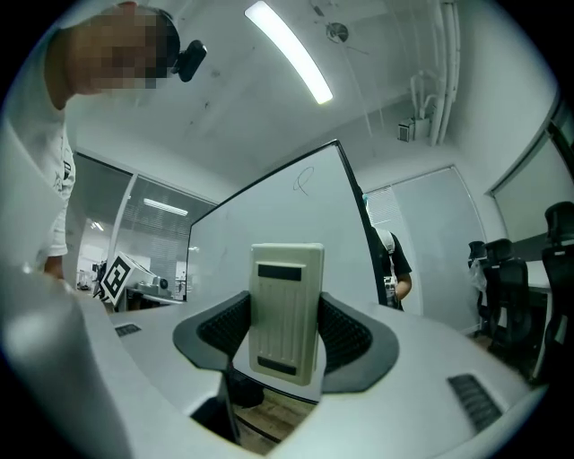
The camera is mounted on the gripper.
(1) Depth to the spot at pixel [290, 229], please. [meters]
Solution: approximately 0.460 meters
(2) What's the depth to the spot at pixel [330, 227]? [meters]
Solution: approximately 0.385 meters
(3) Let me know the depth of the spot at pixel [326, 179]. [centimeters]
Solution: approximately 42.7 centimeters
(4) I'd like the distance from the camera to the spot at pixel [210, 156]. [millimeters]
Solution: approximately 1990 millimeters
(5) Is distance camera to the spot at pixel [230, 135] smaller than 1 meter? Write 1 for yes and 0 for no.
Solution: 0
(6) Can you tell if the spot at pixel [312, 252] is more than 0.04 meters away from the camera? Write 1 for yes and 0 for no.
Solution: 1
